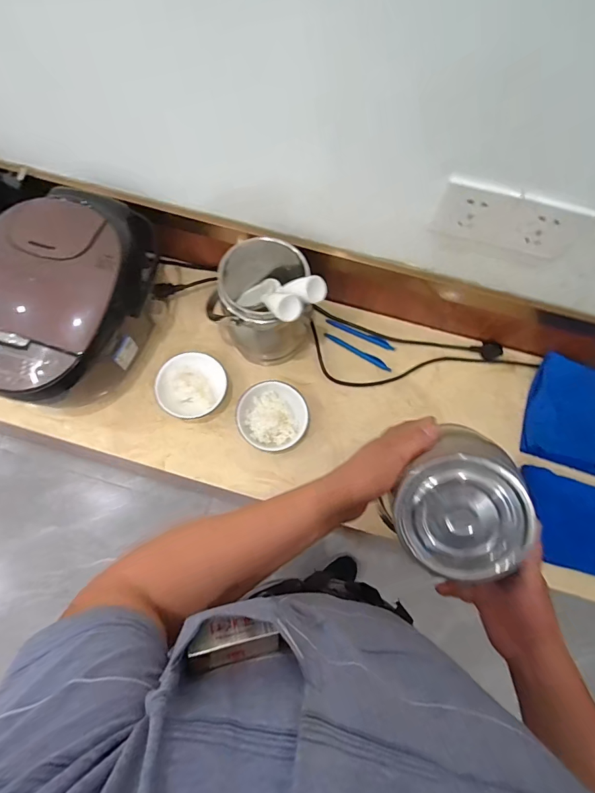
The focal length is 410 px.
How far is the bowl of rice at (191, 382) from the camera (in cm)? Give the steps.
Edge pixels: (154, 386), (228, 386)
True span parallel to the image plane ≈ 12.4 cm
Apparent span = 228 - 154 = 74 px
Distance = focal length · true span / apparent span = 410 · 12.4 / 74 = 68.7 cm
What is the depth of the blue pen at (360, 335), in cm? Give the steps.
Edge pixels: (326, 319), (394, 348)
True span parallel to the image plane ≈ 13.7 cm
Apparent span = √((394 - 326)² + (348 - 319)²) = 74 px
Distance = focal length · true span / apparent span = 410 · 13.7 / 74 = 75.9 cm
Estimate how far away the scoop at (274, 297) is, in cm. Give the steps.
Edge pixels: (244, 292), (303, 311)
True span parallel to the image plane ≈ 9.3 cm
Apparent span = √((303 - 244)² + (311 - 292)²) = 62 px
Distance = focal length · true span / apparent span = 410 · 9.3 / 62 = 61.5 cm
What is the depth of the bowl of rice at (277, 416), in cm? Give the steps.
Edge pixels: (235, 416), (309, 416)
True span parallel to the image plane ≈ 12.3 cm
Apparent span = 309 - 235 = 74 px
Distance = focal length · true span / apparent span = 410 · 12.3 / 74 = 68.1 cm
